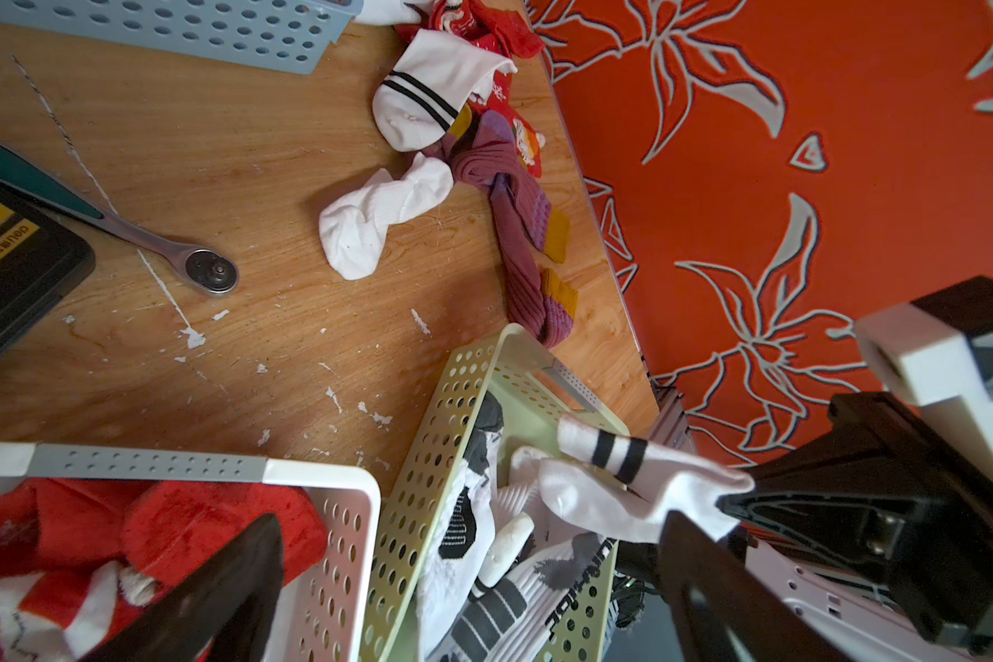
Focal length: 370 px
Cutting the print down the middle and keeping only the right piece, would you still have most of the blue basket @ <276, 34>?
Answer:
No.
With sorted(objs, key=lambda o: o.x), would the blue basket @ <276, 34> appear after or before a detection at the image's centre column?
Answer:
Before.
